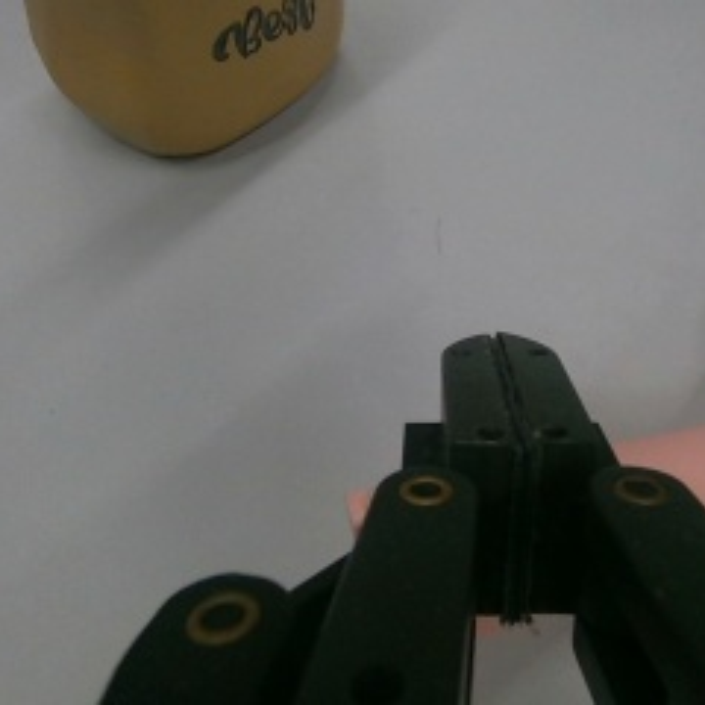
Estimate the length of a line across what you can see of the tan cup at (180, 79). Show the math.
Physical size ~ 6.9 cm
Edge pixels: (51, 79), (318, 79)
Apparent size = 318 - 51 = 267 px
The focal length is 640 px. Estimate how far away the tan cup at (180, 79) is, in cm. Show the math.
Distance = focal length * physical size / apparent size = 640 * 6.9 / 267 = 16.5 cm
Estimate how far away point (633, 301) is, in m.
0.17
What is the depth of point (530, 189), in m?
0.18
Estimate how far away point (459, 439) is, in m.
0.08
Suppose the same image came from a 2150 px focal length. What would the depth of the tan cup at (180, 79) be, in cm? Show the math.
Distance = focal length * physical size / apparent size = 2150 * 6.9 / 267 = 55.6 cm
